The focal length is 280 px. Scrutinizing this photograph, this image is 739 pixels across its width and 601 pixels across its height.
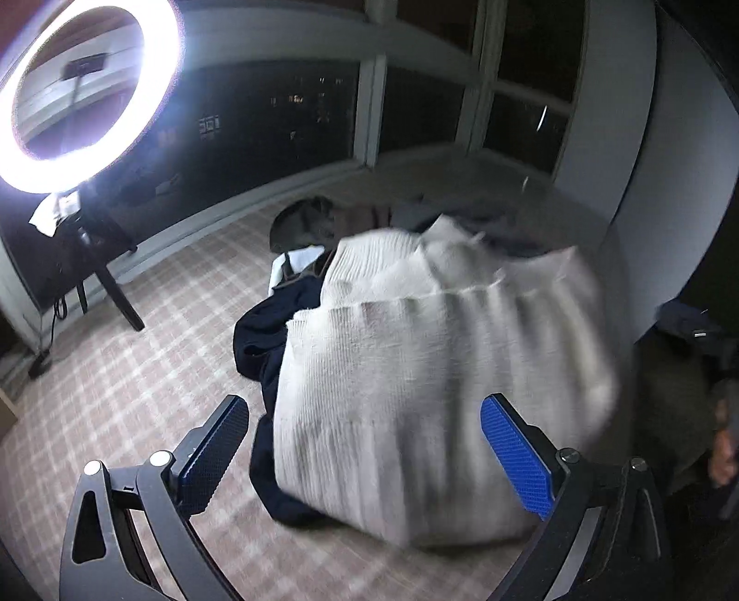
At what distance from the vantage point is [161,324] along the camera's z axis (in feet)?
0.77

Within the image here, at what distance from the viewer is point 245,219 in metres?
0.37

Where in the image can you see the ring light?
[88, 93]

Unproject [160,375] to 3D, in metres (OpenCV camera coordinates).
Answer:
(-0.182, 0.057, 0.199)

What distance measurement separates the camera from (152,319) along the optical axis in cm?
23.8

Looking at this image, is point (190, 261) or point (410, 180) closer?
point (190, 261)

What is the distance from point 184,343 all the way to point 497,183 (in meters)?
0.72

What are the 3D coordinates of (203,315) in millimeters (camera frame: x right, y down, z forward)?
(-160, 5, 249)

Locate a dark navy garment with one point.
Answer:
(263,338)

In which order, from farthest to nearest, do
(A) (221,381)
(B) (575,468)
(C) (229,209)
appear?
(C) (229,209), (A) (221,381), (B) (575,468)

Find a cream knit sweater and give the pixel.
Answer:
[416,370]

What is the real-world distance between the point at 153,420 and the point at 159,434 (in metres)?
0.01

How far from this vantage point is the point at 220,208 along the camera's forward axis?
0.40m

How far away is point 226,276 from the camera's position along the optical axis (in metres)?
0.29

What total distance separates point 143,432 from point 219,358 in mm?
97

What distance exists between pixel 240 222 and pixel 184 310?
0.17 m

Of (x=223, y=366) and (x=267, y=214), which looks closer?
(x=223, y=366)

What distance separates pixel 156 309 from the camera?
0.25 m

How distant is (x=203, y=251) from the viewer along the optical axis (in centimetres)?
31.8

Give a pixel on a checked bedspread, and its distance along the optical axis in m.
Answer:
(139, 384), 0.189 m

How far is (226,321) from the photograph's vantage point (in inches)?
9.77
